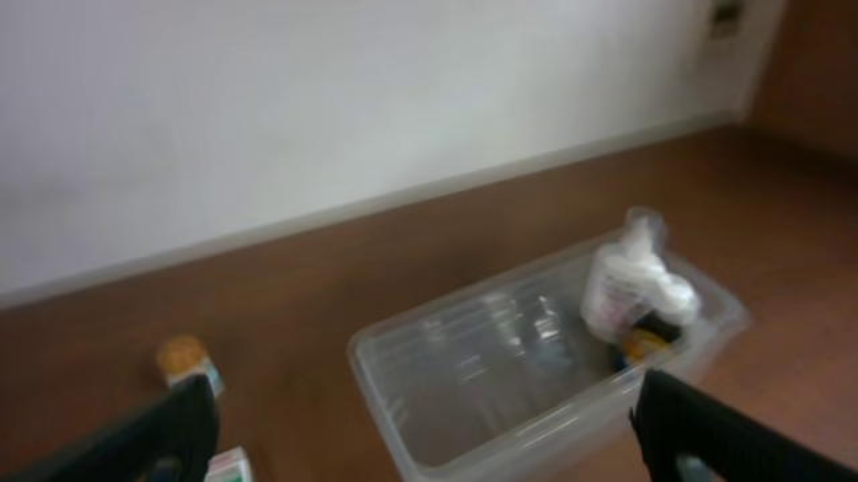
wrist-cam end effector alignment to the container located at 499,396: right by 3 inches and down by 10 inches
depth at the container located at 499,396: 17 inches
